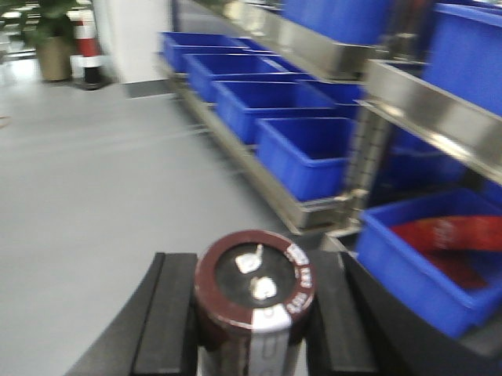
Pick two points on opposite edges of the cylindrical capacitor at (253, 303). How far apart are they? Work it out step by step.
Physical size ≈ 2.9 cm
Edge pixels: (197, 303), (311, 303)
Size in pixels = 311 − 197 = 114 px
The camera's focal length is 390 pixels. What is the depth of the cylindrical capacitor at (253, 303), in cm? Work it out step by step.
Depth = focal length × physical size ÷ size in pixels = 390 × 2.9 ÷ 114 = 9.9 cm
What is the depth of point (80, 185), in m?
1.873
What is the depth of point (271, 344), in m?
0.097
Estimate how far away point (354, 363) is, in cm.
8.7
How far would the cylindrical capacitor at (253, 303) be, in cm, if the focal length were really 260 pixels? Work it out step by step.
Depth = focal length × physical size ÷ size in pixels = 260 × 2.9 ÷ 114 = 6.6 cm
